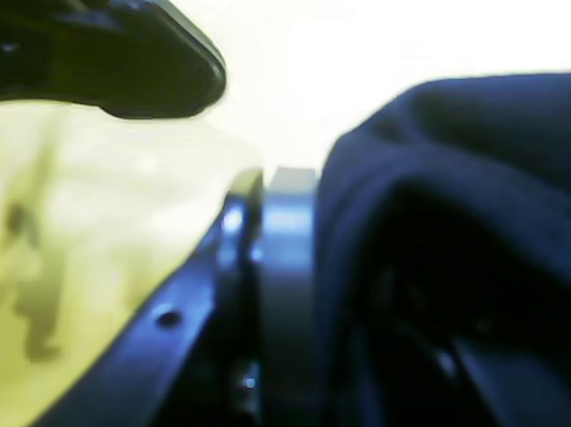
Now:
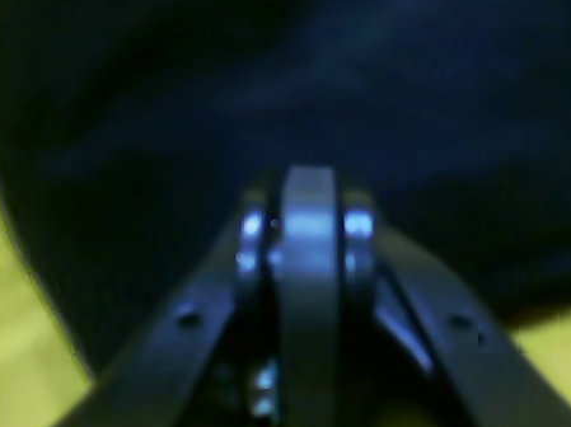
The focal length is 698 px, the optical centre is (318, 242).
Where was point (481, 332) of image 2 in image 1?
on the gripper
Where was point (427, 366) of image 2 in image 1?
on the gripper
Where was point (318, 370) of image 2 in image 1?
on the gripper
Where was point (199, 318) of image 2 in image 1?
on the gripper
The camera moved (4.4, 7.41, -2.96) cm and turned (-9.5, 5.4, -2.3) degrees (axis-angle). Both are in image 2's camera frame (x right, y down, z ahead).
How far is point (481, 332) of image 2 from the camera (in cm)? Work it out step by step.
In image 1: it moves with the camera, so can't triangulate
Depth by eye ~ 8.2 cm
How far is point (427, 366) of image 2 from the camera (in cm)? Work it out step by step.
In image 1: it moves with the camera, so can't triangulate
Depth by eye ~ 8.0 cm
